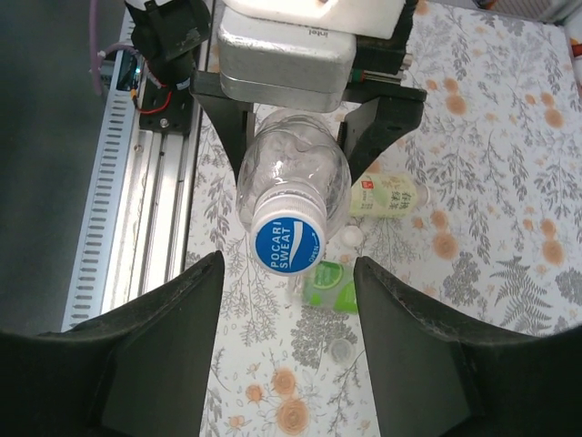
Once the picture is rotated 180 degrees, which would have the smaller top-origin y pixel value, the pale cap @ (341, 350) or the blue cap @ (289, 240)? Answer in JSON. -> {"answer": "the pale cap"}
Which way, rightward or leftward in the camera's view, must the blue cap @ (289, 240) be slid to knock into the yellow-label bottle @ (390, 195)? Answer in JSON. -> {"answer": "rightward"}
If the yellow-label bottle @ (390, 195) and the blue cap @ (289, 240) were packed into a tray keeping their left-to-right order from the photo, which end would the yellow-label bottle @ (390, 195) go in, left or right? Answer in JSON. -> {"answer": "right"}
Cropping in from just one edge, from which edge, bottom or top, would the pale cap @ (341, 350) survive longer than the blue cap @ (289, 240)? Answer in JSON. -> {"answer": "top"}
